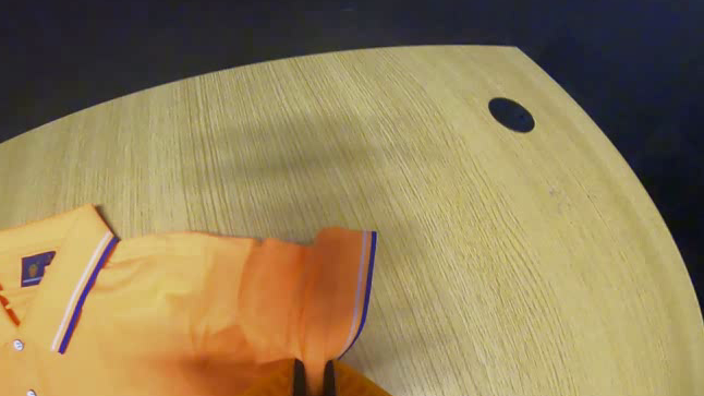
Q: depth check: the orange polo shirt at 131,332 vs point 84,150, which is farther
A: Point 84,150 is further away.
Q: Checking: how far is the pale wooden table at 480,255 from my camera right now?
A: 253 millimeters or so.
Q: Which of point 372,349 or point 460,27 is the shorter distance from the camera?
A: Point 372,349 is closer to the camera.
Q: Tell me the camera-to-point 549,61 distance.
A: It's 470 millimeters away.
